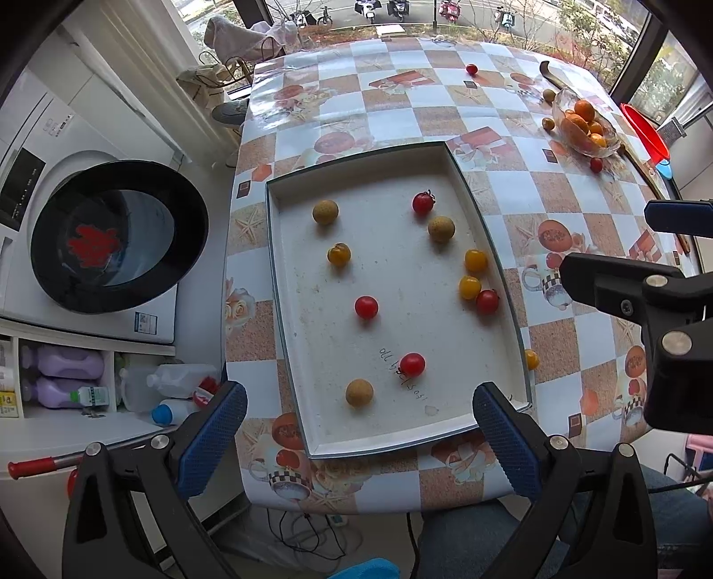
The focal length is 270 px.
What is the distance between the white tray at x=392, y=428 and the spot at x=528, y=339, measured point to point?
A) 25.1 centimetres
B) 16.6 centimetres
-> B)
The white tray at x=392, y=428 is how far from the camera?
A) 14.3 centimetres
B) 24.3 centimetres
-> B)
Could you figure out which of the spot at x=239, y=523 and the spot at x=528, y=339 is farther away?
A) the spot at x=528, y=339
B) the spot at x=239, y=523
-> B)
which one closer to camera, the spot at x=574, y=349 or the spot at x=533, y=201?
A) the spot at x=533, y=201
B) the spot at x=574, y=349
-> B)
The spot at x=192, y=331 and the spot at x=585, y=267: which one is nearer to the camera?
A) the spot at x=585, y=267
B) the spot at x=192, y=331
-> A)
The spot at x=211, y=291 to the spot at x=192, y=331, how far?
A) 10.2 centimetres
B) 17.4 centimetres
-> B)
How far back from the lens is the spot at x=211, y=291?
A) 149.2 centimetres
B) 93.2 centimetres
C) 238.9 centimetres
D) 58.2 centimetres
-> B)
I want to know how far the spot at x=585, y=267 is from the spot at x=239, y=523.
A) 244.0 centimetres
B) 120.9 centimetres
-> B)
